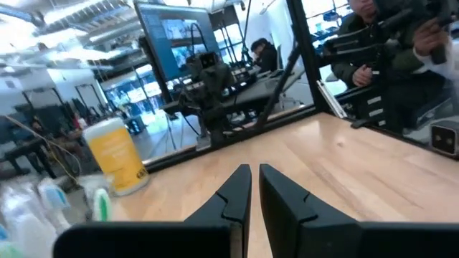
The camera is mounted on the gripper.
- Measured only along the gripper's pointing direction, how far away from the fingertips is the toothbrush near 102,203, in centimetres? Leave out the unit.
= 6.9
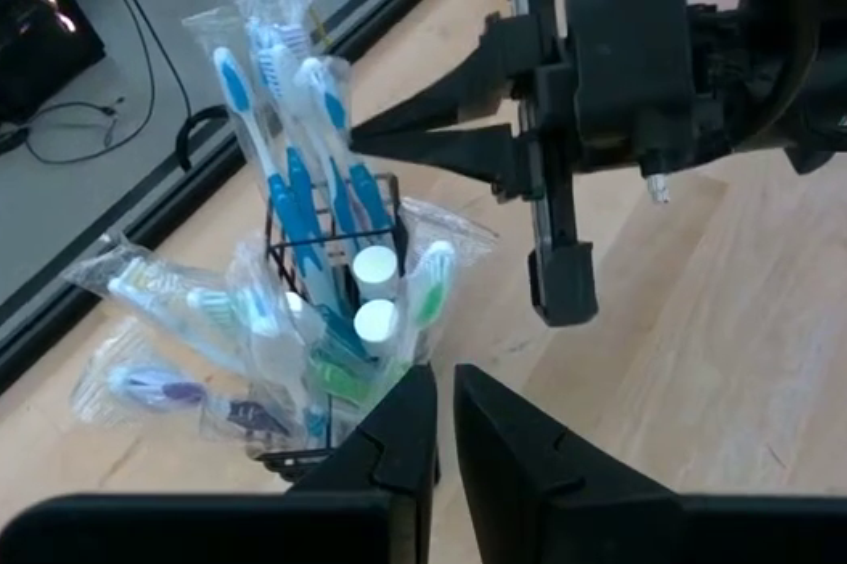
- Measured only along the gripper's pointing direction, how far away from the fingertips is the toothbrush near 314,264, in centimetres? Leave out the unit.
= 16.8
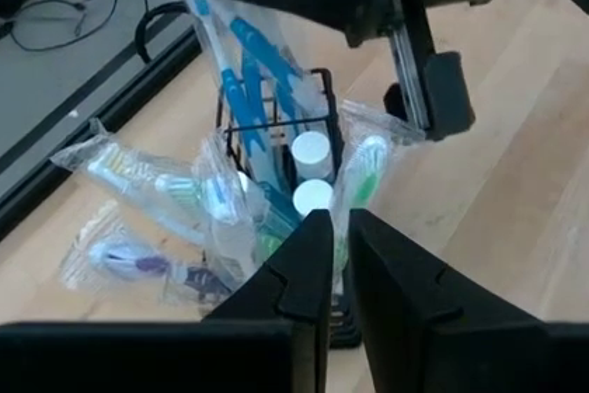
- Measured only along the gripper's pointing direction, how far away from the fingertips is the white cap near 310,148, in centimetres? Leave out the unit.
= 14.5
